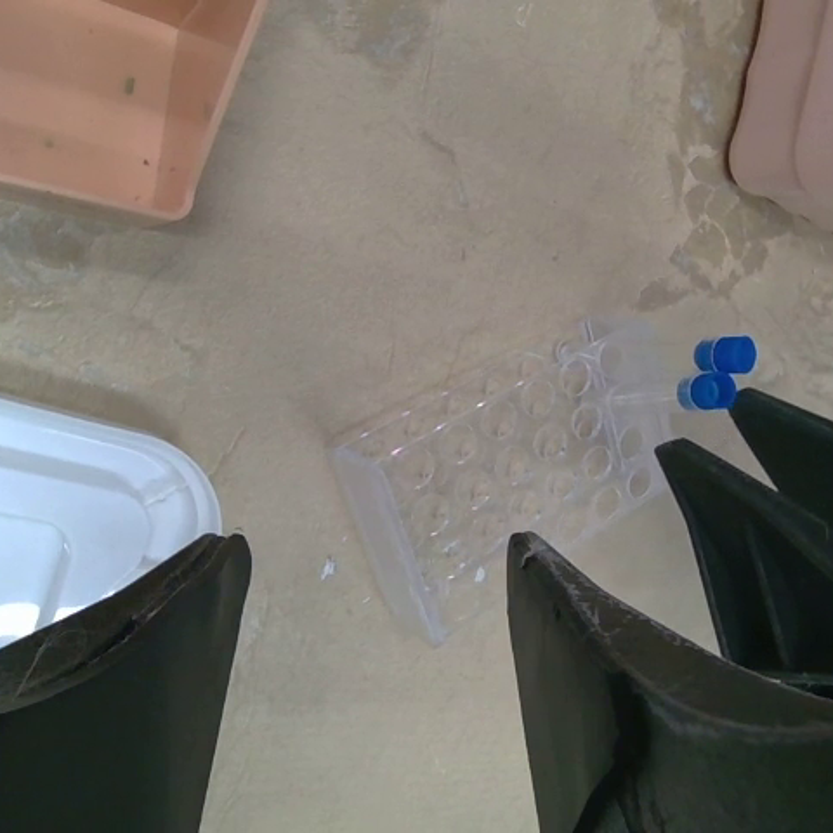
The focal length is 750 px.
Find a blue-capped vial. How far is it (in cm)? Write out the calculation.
Position in the image: (724, 354)
Edges: (695, 354), (757, 354)
Size in pixels = 757 − 695 = 62 px
Actual size ≈ 2.0 cm
Distance from the camera = focal length × actual size / size in pixels = 750 × 2.0 / 62 = 24.2 cm
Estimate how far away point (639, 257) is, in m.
0.33
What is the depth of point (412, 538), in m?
0.30
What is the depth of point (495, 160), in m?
0.29
